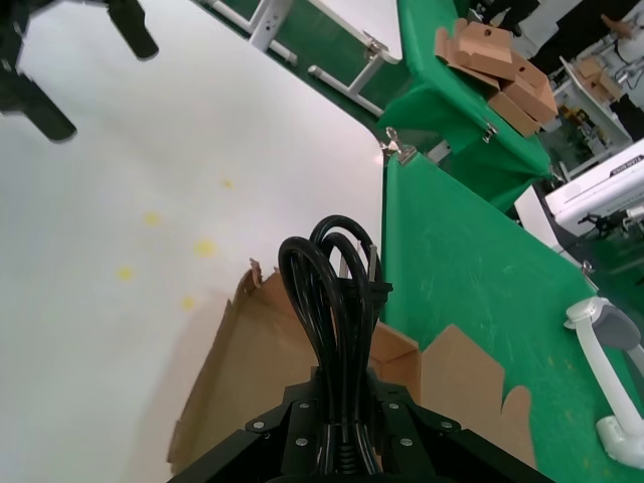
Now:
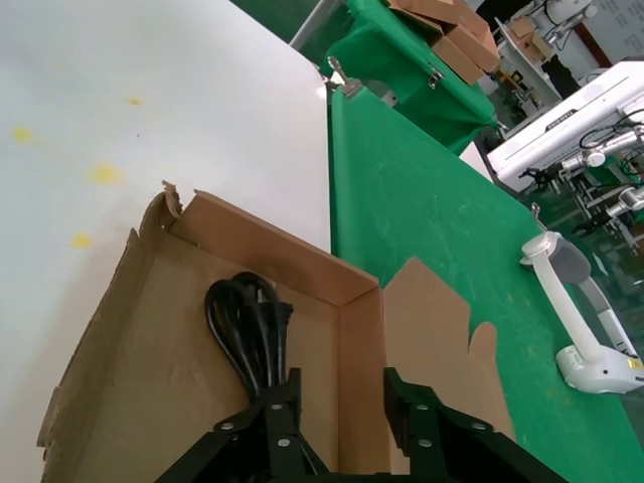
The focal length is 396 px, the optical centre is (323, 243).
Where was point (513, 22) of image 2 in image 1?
[579, 62]
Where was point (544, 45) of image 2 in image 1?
[613, 85]
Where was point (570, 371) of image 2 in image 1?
[610, 442]
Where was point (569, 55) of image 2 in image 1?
[640, 94]
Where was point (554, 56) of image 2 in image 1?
[625, 96]
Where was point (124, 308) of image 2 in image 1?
[217, 360]
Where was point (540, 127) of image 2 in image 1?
[605, 171]
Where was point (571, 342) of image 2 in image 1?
[611, 413]
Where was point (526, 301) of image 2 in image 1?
[568, 364]
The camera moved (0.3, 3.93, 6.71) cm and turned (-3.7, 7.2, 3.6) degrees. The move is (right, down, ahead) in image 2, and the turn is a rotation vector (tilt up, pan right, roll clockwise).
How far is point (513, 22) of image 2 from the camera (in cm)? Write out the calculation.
Same point in image 1: (579, 62)
Lens distortion: small
With the camera's turn undone = (579, 62) rotated by (3.7, -7.2, -3.6) degrees = (508, 30)
Shift in y = 30 - 22 = 8 px, too small to triangulate
Depth ≈ 356.4 cm
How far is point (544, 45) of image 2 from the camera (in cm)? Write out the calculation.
Same point in image 1: (613, 85)
Lens distortion: small
With the camera's turn undone = (613, 85) rotated by (3.7, -7.2, -3.6) degrees = (539, 52)
Shift in y = 52 - 45 = 7 px, too small to triangulate
Depth ≈ 338.8 cm
